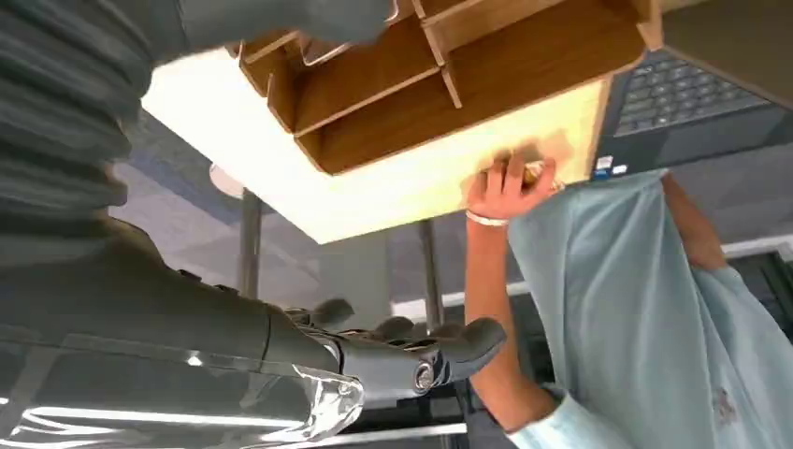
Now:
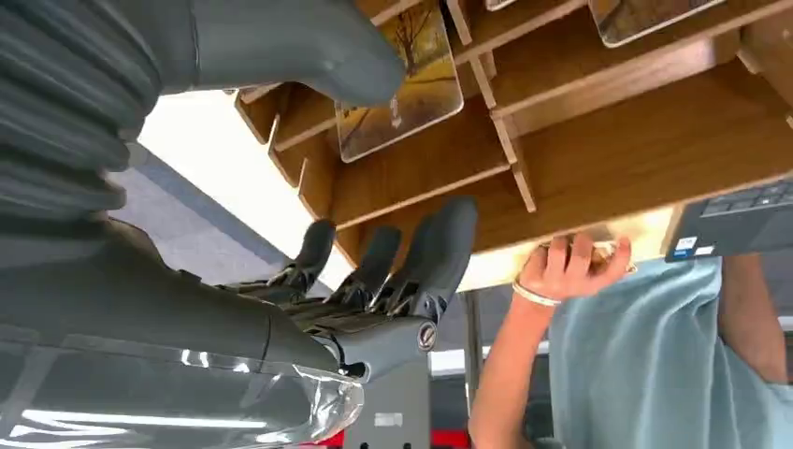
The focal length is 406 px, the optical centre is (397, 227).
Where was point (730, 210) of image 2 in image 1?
[637, 129]
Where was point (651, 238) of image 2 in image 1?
[575, 161]
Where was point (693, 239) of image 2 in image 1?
[609, 159]
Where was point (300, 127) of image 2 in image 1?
[266, 41]
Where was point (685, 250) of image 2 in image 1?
[605, 169]
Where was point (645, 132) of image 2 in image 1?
[544, 40]
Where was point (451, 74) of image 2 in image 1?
out of view
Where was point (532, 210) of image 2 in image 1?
[459, 106]
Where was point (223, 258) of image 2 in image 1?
[178, 223]
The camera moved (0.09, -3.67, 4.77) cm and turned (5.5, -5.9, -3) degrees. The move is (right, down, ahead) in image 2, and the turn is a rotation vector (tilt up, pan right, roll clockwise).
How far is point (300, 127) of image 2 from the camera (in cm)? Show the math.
Same point in image 1: (266, 41)
Lens distortion: small
With the camera's turn undone = (266, 41) rotated by (-5.5, 5.9, 3) degrees = (323, 85)
Shift in y = 85 - 127 = -42 px
Pixels from centre = 85 - 227 = -142 px
Depth = (focal length * move down - pixels from centre * move ahead) / shift = (406 * (-3.67) - (-142) * 4.77) / (-42) = (-1490.02 - (-677.34)) / (-42) = -812.68 / (-42) = 19.3 cm
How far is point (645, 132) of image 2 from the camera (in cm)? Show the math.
Same point in image 1: (544, 40)
Lens distortion: small
With the camera's turn undone = (544, 40) rotated by (-5.5, 5.9, 3) degrees = (595, 87)
Shift in x = 595 - 645 = -50 px
Pixels from centre = 595 - 397 = 198 px
Depth = (focal length * move right - pixels from centre * move ahead) / shift = (406 * 0.09 - 198 * 4.77) / (-50) = (36.54 - 944.46) / (-50) = -907.92 / (-50) = 18.2 cm
